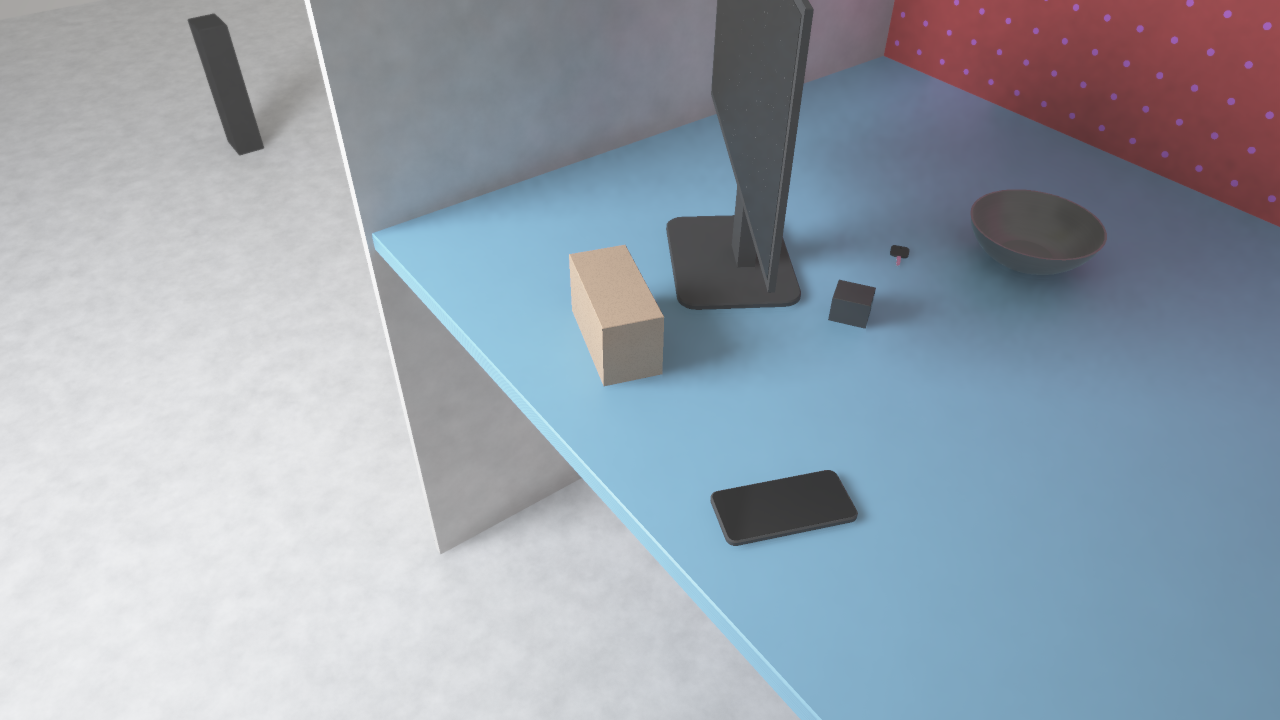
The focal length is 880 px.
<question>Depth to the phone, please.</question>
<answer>About 36.3 inches from the camera.</answer>
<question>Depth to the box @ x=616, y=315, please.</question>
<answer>About 40.4 inches from the camera.</answer>
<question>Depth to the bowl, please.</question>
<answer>About 51.6 inches from the camera.</answer>
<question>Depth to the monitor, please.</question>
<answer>About 39.7 inches from the camera.</answer>
